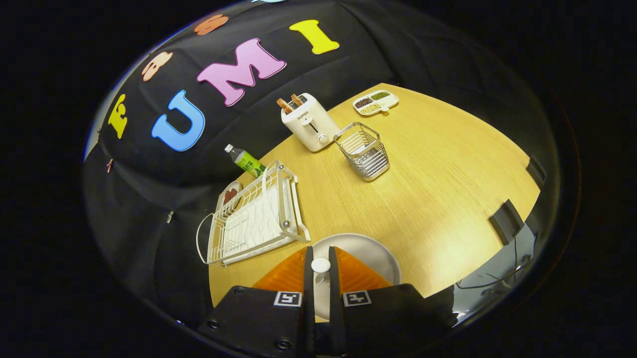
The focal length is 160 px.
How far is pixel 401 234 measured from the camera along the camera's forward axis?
237 mm

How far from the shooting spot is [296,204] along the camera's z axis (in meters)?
0.387

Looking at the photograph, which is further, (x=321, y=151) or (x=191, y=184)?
(x=191, y=184)

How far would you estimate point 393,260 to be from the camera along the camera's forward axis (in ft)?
0.689

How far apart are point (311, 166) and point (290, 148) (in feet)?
0.687

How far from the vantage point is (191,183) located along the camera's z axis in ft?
2.593

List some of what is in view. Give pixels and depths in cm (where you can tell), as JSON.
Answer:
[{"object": "table", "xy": [438, 189], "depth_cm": 23.9}, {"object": "spoon", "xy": [320, 265]}, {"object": "basket", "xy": [363, 150], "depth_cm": 25.9}, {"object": "plate", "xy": [371, 251], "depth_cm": 24.6}]

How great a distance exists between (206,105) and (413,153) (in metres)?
0.843

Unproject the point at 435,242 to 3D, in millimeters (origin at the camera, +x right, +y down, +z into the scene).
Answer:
(176, 102, 196)

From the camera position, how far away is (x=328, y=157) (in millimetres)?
462

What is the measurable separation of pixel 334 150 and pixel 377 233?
303 millimetres

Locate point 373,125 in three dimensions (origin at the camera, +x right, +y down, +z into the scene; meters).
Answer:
(0.147, -0.201, 0.431)

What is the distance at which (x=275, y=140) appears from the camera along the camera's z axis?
77.8 centimetres

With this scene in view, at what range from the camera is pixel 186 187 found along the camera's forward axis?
0.791 m

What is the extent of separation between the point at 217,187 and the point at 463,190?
3.724ft

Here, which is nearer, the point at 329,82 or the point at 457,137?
the point at 457,137

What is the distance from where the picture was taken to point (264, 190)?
29.4cm

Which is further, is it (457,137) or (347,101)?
(347,101)
